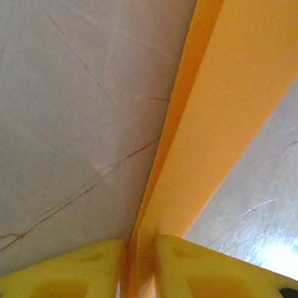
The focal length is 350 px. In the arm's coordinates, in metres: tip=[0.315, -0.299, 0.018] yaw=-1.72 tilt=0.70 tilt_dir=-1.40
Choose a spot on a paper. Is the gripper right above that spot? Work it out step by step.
Paper: pixel (272, 39)
Going straight down, the gripper lands at: (135, 254)
Offset right in the picture ≈ 0.049 m
Offset up in the picture ≈ 0.054 m
Picture right, in the arm's axes = (cos(yaw), sin(yaw)) = (cos(-1.72), sin(-1.72)) = (-0.149, -0.989)
Picture up, in the arm's axes = (-sin(yaw), cos(yaw)) = (0.989, -0.149)
Move = offset right × picture right + offset up × picture up = 0.049 × (-0.149, -0.989) + 0.054 × (0.989, -0.149) = (0.046, -0.057) m
Target = tip + move = (0.315, -0.299) + (0.046, -0.057) = (0.361, -0.356) m
Distance to move = √(0.046² + (-0.057)²) = 0.073 m
Lined up (within 0.02 m)? 0.073 ≥ 0.02, so no
